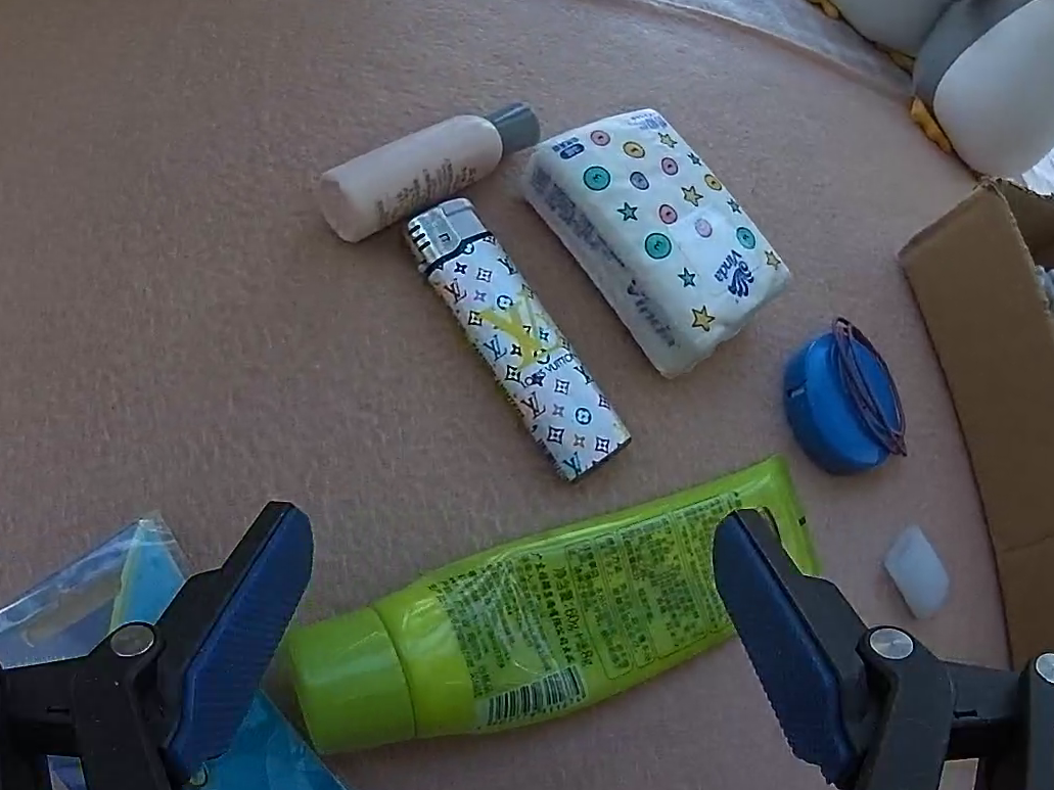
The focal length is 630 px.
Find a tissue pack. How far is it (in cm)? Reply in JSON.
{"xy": [654, 235], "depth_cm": 16.7}
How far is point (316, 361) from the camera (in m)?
0.150
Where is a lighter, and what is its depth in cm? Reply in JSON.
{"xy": [516, 346], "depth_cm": 15.9}
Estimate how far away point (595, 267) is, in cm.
17.9
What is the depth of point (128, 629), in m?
0.070
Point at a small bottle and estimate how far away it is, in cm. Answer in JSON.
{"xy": [425, 169], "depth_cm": 16.3}
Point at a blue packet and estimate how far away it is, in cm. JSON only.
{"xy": [267, 756], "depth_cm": 10.3}
